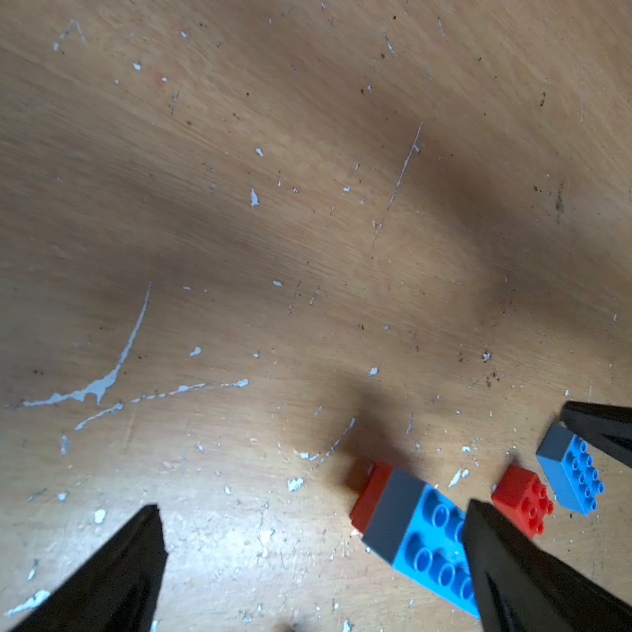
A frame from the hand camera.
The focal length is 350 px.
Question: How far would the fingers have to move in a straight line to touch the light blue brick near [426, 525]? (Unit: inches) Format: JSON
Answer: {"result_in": 3.5}

